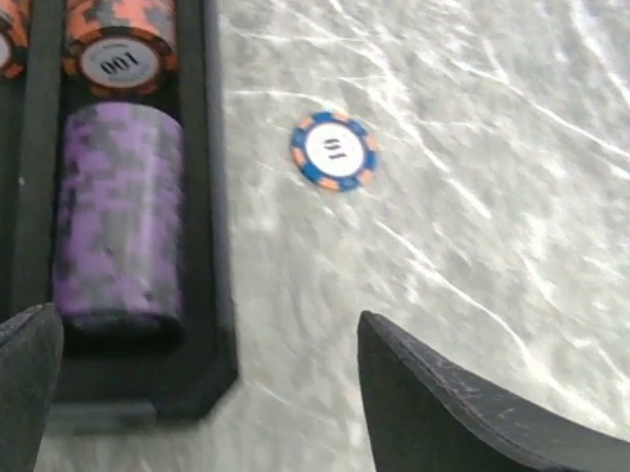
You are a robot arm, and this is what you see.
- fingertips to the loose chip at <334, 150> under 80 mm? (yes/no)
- no
